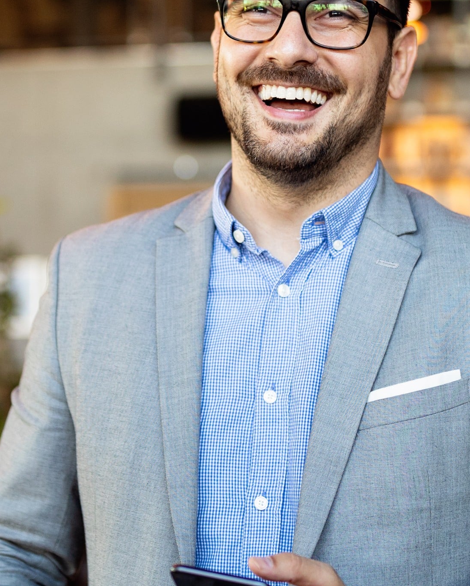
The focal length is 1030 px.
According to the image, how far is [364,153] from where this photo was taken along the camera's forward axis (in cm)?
143

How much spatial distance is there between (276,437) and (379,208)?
1.16 ft

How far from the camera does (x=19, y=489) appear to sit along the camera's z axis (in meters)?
1.38

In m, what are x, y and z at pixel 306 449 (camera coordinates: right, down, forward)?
(0.09, 0.19, 1.27)

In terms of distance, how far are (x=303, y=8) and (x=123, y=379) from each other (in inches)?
21.3

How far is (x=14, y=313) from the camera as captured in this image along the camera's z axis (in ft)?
17.4

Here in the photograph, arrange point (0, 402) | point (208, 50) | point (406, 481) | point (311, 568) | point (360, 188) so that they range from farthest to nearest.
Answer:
point (208, 50) → point (0, 402) → point (360, 188) → point (406, 481) → point (311, 568)

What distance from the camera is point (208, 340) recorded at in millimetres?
1398

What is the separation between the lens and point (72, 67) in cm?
1004

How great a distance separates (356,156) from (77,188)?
9.04 meters

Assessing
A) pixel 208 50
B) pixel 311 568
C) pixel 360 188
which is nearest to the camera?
pixel 311 568

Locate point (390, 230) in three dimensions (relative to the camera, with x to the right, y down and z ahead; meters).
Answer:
(0.21, -0.08, 1.39)

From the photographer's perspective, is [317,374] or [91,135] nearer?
[317,374]

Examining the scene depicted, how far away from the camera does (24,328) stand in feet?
32.3

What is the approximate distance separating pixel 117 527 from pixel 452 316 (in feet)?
1.64

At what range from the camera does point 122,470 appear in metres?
1.31

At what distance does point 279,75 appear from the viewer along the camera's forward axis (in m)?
1.37

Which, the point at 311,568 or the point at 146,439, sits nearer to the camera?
the point at 311,568

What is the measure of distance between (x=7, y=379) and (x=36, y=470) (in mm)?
3980

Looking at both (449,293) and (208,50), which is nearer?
(449,293)

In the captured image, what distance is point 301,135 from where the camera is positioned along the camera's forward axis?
4.46ft

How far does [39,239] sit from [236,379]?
9.19 metres

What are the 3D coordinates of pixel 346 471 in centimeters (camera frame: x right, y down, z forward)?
(13, 21, 122)
